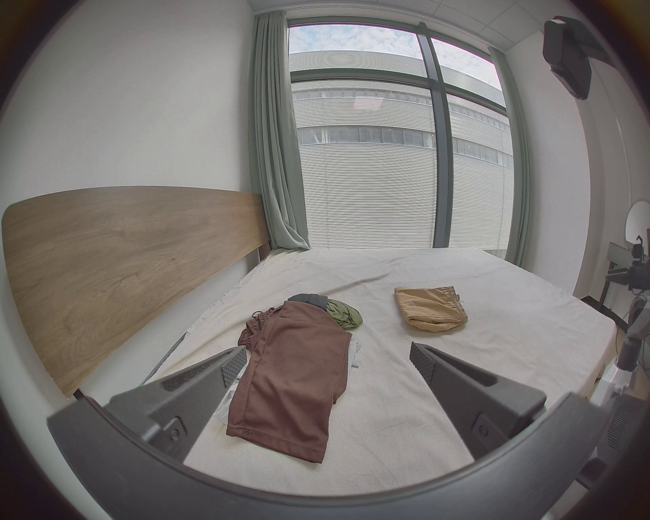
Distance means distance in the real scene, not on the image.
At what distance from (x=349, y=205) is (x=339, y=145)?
52.5cm

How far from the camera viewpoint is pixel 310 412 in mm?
254

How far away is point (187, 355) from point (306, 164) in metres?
1.456

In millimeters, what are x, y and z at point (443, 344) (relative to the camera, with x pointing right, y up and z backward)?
(344, -244, -417)

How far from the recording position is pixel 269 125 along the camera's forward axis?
1105mm

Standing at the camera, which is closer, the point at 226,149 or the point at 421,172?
the point at 226,149

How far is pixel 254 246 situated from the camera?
1151 millimetres

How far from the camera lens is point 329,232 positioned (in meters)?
1.499

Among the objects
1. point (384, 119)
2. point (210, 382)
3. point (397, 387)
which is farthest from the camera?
point (384, 119)

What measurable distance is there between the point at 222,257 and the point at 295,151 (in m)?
0.966

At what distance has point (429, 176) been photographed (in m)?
1.399

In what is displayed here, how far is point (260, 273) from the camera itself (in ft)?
3.138

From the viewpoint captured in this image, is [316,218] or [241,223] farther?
[316,218]

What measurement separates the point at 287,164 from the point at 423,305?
4.202ft

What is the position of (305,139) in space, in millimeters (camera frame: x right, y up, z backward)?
(-166, 1011, -1287)

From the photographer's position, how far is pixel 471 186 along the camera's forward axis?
52.22 inches

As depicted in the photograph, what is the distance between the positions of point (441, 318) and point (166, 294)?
88.6cm

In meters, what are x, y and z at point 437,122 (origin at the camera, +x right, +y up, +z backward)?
(1.073, 1.313, -1.206)

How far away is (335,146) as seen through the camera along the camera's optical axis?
51.71 inches

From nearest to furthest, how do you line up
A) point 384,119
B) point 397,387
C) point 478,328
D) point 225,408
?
point 225,408
point 397,387
point 478,328
point 384,119

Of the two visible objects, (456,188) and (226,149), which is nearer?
(226,149)

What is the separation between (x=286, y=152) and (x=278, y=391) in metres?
1.425

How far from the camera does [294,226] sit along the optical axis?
139.0 centimetres
